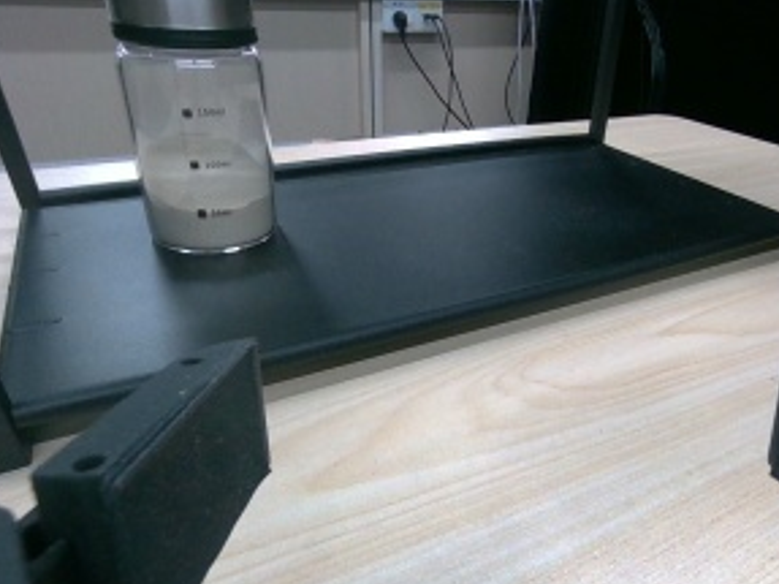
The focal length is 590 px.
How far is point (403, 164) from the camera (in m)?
0.398
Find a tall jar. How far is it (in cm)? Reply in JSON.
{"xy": [185, 33], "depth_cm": 22.3}
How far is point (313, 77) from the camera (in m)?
1.559
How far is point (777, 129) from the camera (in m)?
1.109
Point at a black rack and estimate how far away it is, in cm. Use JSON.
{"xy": [557, 221], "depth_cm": 33.3}
